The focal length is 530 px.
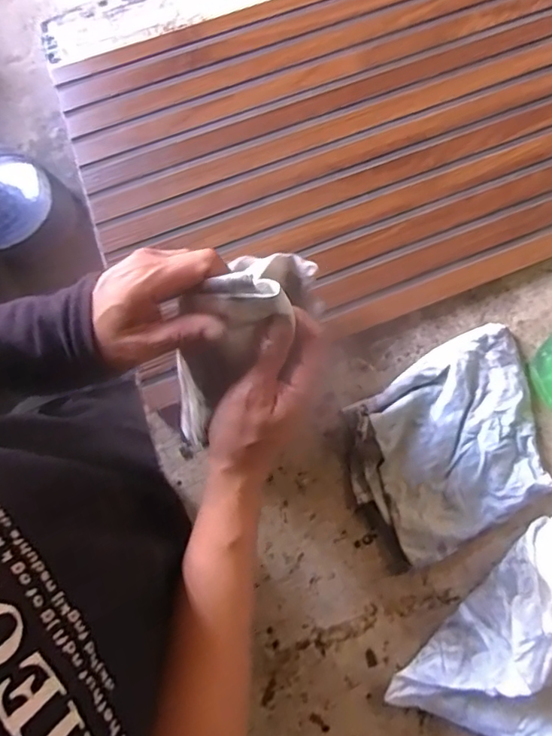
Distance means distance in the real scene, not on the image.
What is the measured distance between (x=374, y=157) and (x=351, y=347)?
0.191 metres

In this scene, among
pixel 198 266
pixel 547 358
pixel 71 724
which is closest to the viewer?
pixel 71 724

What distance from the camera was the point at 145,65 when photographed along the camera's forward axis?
0.531m

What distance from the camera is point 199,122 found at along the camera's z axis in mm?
528

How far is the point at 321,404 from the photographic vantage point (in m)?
0.507

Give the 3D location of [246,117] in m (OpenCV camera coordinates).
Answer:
(-0.029, -0.263, 0.522)

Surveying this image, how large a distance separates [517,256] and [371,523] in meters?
0.279

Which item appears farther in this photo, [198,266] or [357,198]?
[357,198]

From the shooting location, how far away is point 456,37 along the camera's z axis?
19.42 inches

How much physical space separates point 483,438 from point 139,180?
414mm

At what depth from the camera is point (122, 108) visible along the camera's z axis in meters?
0.536

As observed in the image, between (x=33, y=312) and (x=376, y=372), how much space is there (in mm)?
288

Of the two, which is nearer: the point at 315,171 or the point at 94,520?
the point at 94,520

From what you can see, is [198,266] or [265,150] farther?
[265,150]

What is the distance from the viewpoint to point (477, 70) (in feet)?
1.603

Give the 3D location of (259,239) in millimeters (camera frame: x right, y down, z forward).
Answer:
(-13, -131, 511)

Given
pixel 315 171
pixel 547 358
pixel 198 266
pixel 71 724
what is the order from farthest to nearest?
pixel 315 171 > pixel 547 358 > pixel 198 266 > pixel 71 724

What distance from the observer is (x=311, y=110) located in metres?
0.510

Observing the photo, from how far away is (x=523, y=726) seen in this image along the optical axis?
0.467 metres

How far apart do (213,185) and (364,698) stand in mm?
472

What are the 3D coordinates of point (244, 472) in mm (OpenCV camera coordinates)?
(-16, 61, 374)

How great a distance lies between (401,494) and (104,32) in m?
0.573

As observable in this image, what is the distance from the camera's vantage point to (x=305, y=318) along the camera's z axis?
1.217ft
